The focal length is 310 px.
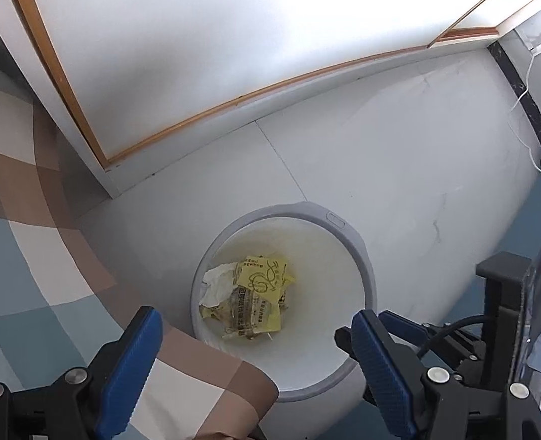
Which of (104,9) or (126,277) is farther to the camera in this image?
(126,277)

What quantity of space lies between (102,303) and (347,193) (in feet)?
1.66

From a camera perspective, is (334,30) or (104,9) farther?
(334,30)

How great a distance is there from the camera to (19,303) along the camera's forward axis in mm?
119

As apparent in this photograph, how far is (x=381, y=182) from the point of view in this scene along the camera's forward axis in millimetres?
638

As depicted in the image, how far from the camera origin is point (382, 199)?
63.0 centimetres

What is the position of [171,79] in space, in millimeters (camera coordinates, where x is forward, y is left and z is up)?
(290, 102, 149)

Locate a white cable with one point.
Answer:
[528,74]

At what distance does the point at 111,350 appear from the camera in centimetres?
8.0

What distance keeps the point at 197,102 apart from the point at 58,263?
273 mm

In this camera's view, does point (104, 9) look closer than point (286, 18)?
Yes

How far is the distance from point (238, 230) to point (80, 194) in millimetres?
346

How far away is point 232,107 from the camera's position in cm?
44.9

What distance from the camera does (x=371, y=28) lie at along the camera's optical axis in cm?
40.9

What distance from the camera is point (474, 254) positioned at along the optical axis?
0.69 metres

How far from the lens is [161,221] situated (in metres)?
0.50

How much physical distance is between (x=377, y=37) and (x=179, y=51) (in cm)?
38.3

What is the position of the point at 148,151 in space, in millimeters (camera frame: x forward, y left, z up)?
(409, 172, 99)
